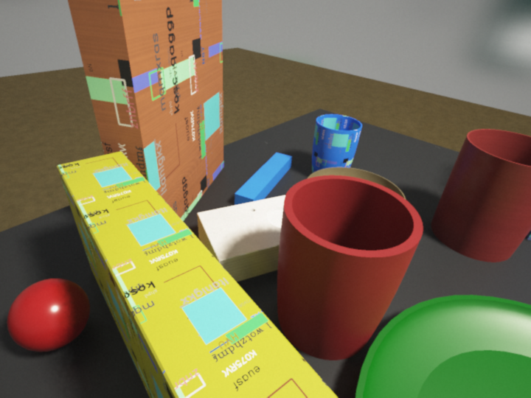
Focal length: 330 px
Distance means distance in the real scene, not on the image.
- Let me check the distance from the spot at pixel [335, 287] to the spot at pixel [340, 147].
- Roughly 226 mm.
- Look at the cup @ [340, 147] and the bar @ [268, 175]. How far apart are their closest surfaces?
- Roughly 27 mm.
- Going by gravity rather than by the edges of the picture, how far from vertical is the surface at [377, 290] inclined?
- Roughly 1 degree.
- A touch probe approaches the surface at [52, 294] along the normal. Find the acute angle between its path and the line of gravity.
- Roughly 21 degrees.
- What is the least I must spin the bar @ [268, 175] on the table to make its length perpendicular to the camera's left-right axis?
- Roughly 22 degrees.
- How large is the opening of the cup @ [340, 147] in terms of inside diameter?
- Roughly 50 mm.
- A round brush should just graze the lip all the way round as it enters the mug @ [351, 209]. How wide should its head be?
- Roughly 68 mm.
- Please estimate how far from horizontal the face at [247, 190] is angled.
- Roughly 0 degrees.
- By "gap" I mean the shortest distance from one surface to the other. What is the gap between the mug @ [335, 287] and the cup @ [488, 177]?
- Roughly 93 mm.
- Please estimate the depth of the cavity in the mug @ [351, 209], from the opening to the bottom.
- Roughly 95 mm.
